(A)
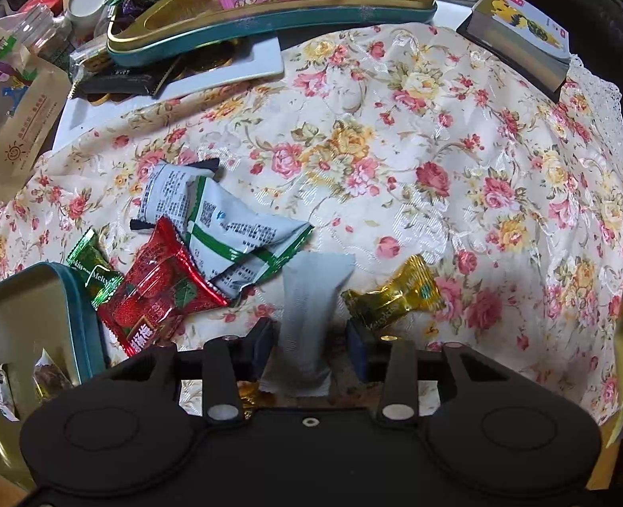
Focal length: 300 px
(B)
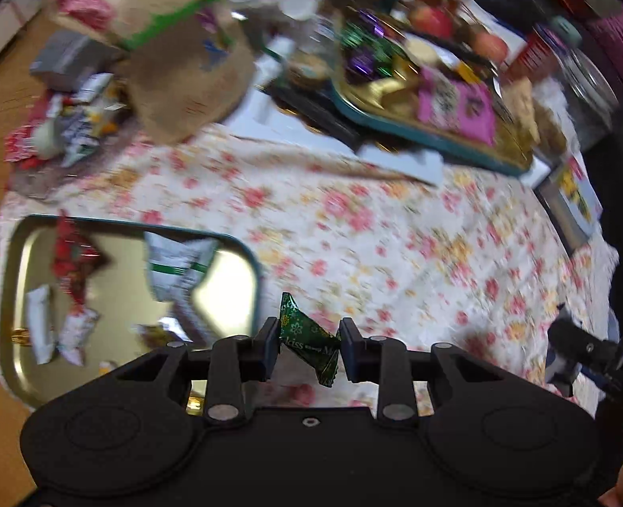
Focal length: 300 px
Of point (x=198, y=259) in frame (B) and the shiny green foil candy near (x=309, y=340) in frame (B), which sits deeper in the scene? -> point (x=198, y=259) in frame (B)
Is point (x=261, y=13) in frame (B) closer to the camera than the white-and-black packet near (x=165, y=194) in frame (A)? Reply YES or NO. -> NO
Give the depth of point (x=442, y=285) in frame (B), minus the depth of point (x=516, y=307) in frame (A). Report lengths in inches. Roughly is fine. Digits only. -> 5
